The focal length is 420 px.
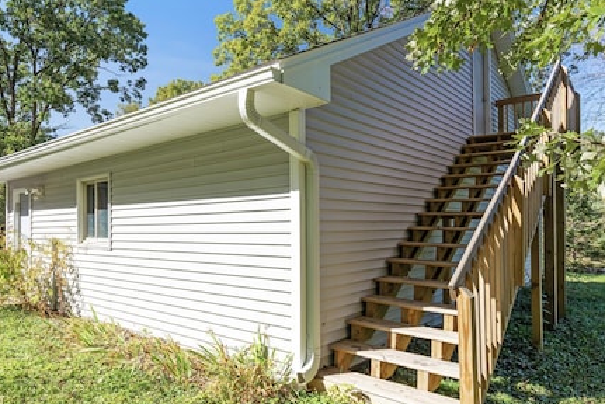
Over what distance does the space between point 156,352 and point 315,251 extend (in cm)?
236

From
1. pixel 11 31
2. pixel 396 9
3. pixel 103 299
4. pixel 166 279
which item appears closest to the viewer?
pixel 166 279

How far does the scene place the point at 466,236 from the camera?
6.26 m

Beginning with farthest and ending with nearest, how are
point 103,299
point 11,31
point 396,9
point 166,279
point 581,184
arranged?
point 11,31 > point 396,9 > point 103,299 > point 166,279 > point 581,184

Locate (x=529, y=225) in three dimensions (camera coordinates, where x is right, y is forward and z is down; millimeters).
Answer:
(2506, 4913, 246)

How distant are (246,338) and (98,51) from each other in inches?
671

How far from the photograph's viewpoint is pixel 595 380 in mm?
4508

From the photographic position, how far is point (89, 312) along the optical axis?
22.0 feet

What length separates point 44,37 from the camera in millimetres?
16053

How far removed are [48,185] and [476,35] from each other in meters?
7.55

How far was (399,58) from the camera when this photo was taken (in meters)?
5.48

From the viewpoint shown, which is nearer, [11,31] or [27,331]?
[27,331]

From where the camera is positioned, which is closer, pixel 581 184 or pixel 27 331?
pixel 581 184

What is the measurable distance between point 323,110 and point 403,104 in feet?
6.03

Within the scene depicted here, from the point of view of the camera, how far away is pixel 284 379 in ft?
12.8

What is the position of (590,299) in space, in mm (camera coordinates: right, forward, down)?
(5556, 8748, 1875)

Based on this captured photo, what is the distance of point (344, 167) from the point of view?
443 cm

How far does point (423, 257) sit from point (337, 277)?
1742mm

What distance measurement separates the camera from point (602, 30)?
247 cm

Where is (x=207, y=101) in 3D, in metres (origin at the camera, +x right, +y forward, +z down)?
(-0.84, 3.62, -0.88)

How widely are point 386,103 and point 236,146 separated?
198 centimetres

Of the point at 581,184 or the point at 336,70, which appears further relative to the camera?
the point at 336,70

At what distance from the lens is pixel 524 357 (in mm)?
5053
